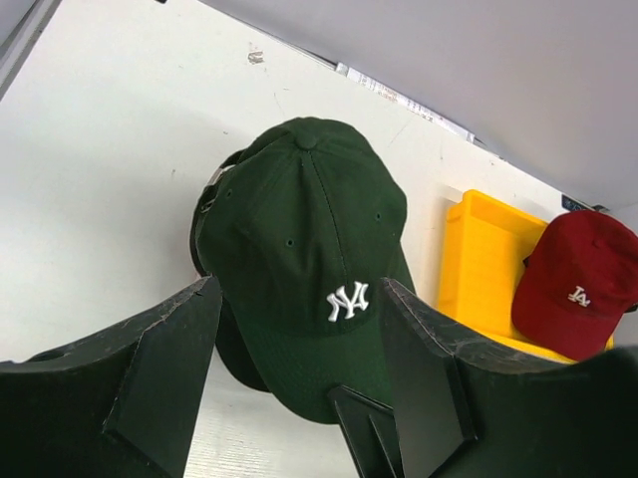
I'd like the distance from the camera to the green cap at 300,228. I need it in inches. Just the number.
11.0

